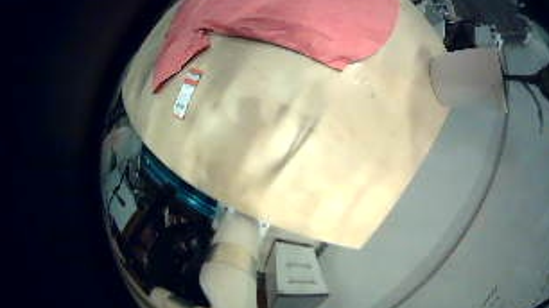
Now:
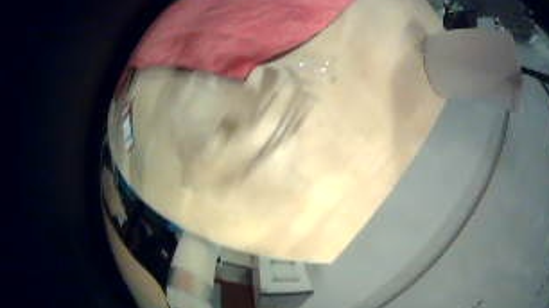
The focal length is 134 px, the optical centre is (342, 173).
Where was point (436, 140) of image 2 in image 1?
[444, 145]
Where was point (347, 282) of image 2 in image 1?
[363, 282]
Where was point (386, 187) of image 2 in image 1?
[405, 178]
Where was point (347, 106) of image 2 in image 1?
[379, 114]
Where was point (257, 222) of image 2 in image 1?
[306, 202]
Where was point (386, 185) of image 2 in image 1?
[405, 177]
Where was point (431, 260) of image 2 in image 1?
[445, 255]
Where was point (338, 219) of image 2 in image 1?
[368, 203]
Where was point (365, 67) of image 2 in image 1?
[390, 86]
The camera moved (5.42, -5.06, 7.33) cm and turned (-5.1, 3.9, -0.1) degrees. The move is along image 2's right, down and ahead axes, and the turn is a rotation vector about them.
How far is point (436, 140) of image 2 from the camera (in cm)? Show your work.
Match in image 1: (444, 145)
Lens distortion: too large to triangulate
Depth ≈ 68.4 cm
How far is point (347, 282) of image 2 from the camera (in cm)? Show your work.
Match in image 1: (363, 282)
Lens distortion: too large to triangulate
Depth ≈ 72.6 cm
